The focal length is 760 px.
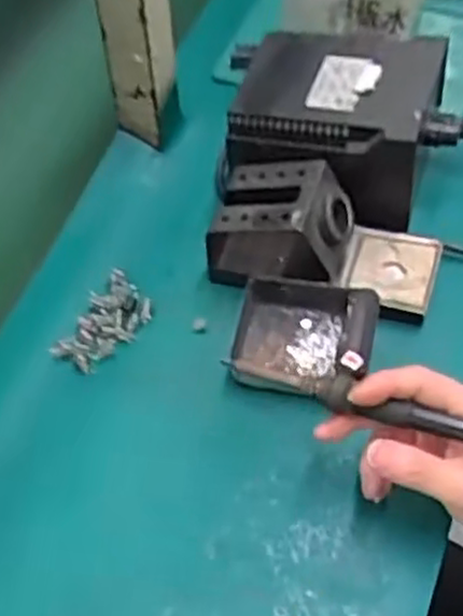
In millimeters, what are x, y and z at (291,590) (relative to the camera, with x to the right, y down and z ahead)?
(36, 171, 444)

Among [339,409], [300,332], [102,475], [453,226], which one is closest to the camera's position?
[339,409]

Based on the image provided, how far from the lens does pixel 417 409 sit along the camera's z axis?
1.404 ft

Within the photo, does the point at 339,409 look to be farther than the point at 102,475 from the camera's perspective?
No

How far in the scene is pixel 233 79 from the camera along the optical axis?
0.716 metres

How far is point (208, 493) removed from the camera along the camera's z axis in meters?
0.489

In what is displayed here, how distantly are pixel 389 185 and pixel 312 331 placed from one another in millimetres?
117

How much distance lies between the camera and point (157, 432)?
1.694ft

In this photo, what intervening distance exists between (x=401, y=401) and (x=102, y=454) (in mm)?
202

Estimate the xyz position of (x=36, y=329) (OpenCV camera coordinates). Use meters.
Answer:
(-0.143, 0.016, 0.554)

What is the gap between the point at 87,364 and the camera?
54.4 centimetres

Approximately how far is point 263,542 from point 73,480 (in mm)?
133

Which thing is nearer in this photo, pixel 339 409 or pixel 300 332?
pixel 339 409

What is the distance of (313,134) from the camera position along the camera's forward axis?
562 millimetres

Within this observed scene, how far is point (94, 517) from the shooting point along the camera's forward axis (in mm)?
483

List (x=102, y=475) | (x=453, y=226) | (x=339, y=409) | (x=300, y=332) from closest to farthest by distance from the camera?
1. (x=339, y=409)
2. (x=102, y=475)
3. (x=300, y=332)
4. (x=453, y=226)

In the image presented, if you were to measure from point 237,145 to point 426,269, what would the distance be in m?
0.164

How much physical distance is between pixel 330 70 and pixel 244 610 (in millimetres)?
383

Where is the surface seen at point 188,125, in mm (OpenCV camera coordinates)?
(-37, -151, 674)

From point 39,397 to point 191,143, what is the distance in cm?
26.2

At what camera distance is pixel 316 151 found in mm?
561

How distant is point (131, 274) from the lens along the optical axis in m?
0.589
